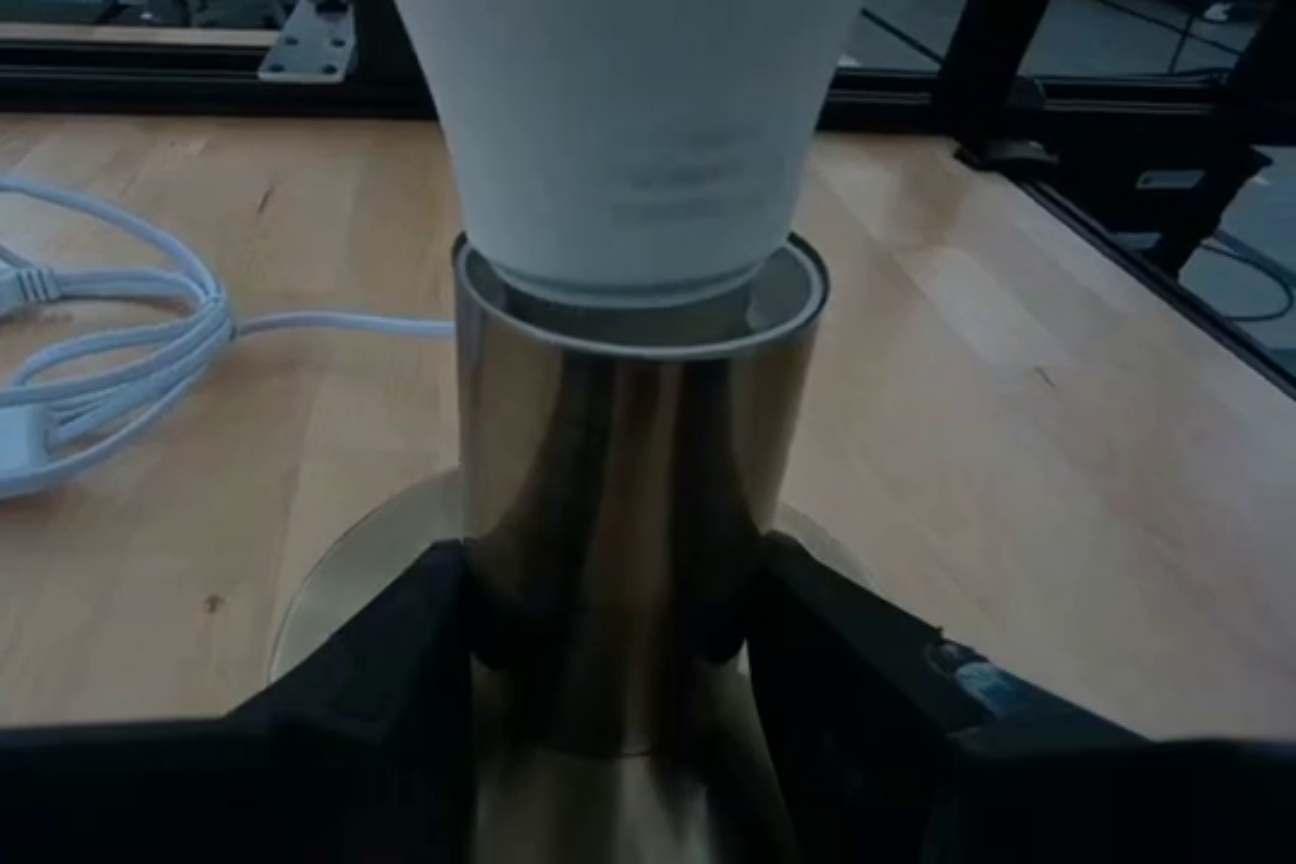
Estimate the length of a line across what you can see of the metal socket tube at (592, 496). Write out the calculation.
Real size ~ 3.5 cm
Endpoints: (464, 496), (776, 496)
Apparent size = 776 - 464 = 312 px
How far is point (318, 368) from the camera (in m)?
0.281
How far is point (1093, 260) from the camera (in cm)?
38.2
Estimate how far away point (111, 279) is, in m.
0.307
